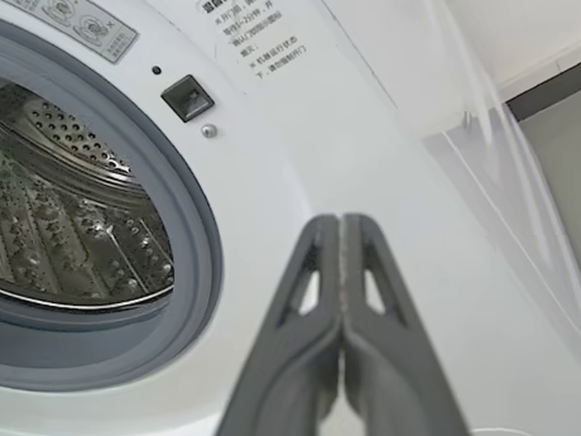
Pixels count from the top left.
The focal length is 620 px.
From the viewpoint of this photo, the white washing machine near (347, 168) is 34.4 centimeters away.
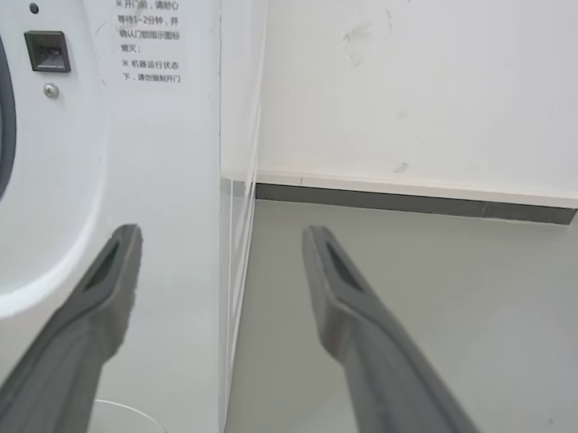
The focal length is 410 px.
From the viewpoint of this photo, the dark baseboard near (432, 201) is 93.5 centimeters away.
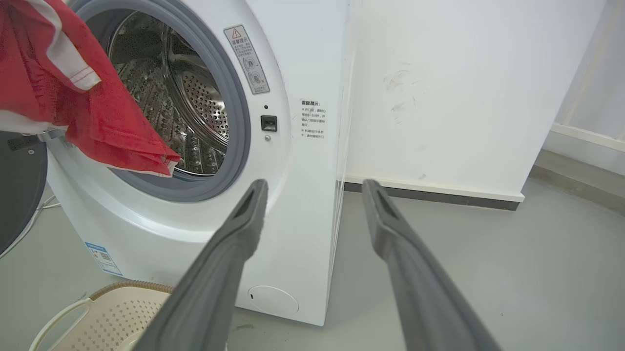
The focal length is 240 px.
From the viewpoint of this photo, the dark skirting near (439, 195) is 94.5 centimeters away.
